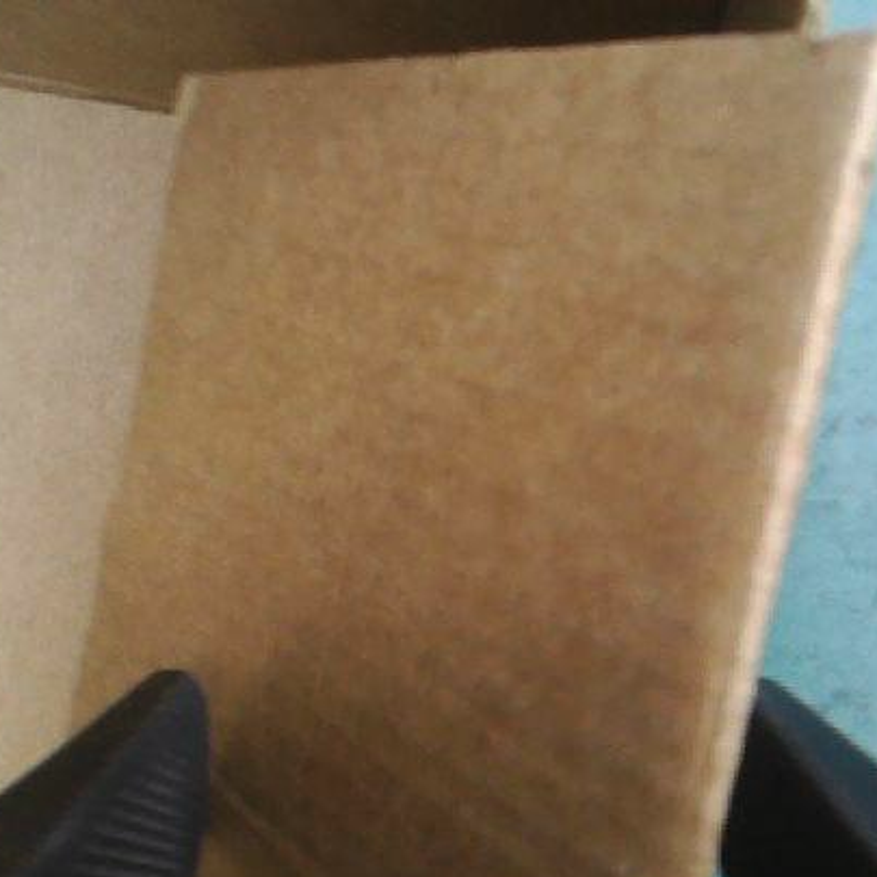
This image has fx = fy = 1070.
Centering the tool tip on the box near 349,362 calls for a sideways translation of 0.5 inches to the left.
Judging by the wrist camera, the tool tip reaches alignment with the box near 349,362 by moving up.
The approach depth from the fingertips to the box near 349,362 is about 0.5 inches.
